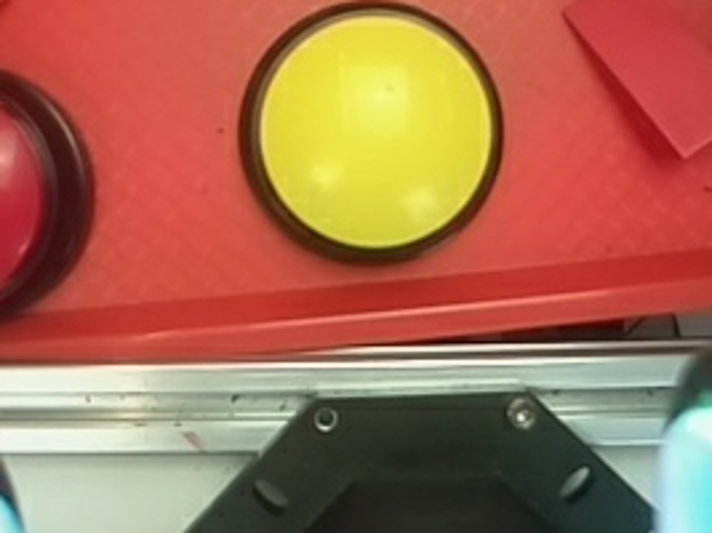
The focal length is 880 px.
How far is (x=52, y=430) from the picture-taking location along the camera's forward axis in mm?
307

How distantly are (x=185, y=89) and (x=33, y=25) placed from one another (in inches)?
2.34

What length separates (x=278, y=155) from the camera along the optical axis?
274mm

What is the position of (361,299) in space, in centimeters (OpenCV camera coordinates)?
(0.2, 1.2, 30.7)

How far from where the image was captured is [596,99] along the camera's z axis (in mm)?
303

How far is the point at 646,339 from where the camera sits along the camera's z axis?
0.312 metres

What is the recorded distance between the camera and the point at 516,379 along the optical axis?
0.306m

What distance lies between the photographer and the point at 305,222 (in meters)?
0.280

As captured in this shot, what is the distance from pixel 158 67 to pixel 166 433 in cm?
12.7

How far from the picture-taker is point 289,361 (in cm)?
30.7

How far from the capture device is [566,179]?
0.305 meters

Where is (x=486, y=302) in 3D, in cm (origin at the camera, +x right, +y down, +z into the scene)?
(4.4, 1.2, 30.0)

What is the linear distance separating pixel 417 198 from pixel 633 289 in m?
0.084

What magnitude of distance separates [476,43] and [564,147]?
4.7cm

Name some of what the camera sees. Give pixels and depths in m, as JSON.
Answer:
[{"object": "yellow button", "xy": [369, 126], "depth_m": 0.268}, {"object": "small flat red block", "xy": [662, 57], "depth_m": 0.288}]
